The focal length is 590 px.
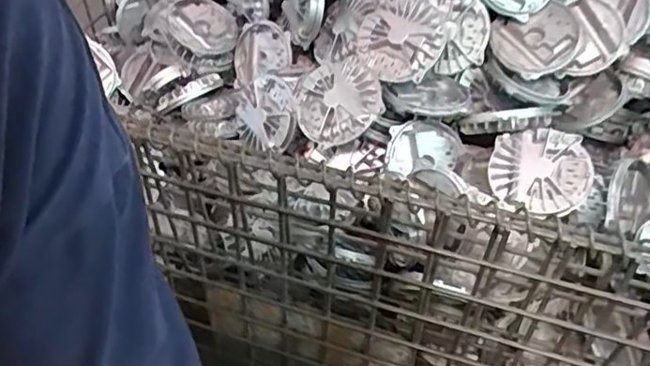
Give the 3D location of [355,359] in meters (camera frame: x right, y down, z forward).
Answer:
(0.036, 0.203, 0.680)

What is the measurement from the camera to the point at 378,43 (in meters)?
0.773

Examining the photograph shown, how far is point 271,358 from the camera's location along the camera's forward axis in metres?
0.756

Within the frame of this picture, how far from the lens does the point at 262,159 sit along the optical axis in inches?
21.34

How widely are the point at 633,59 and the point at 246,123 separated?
508 millimetres

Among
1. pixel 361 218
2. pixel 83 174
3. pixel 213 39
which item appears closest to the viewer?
pixel 83 174

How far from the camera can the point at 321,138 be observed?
0.725 meters

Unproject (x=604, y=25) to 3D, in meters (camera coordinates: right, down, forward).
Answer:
(0.386, -0.217, 0.822)

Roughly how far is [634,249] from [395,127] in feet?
1.026

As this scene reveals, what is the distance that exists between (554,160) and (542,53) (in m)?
0.178

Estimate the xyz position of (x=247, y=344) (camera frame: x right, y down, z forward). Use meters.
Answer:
(-0.098, 0.204, 0.744)

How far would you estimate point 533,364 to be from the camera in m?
0.675

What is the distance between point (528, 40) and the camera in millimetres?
788

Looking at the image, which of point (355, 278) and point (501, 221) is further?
point (355, 278)

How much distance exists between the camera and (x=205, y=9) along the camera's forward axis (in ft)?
3.263

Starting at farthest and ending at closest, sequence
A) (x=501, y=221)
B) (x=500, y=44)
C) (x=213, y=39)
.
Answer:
1. (x=213, y=39)
2. (x=500, y=44)
3. (x=501, y=221)

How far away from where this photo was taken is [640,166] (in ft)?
2.129

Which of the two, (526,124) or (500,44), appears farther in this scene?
(500,44)

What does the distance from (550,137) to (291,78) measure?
36.1 cm

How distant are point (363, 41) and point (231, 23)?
29.6 centimetres

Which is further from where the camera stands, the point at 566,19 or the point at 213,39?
the point at 213,39

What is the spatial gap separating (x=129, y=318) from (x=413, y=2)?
0.626 metres

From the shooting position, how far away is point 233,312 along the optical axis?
0.709m
